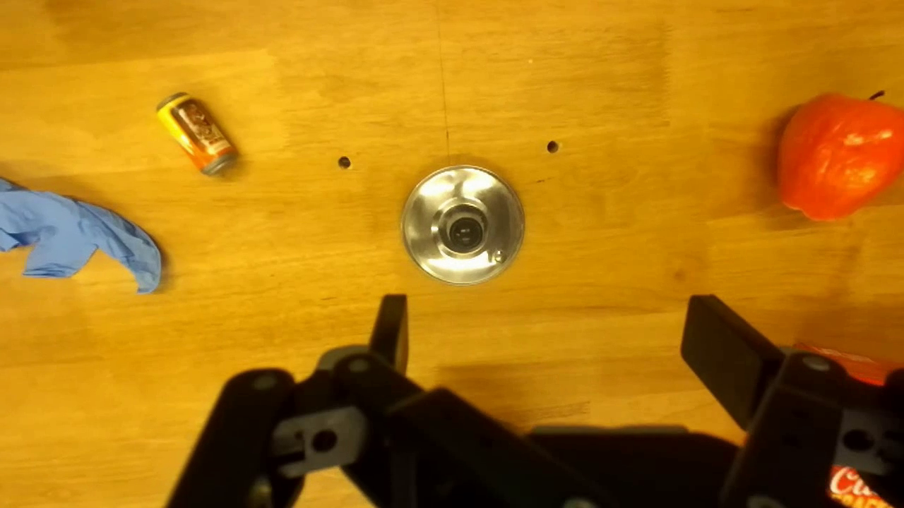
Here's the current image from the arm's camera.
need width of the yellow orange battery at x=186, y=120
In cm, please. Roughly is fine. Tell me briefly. Probably around 3cm.
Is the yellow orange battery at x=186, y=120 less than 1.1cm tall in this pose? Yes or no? No.
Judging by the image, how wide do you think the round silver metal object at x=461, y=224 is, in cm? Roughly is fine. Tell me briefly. Somewhere near 9cm.
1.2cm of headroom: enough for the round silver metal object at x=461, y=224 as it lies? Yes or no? No.
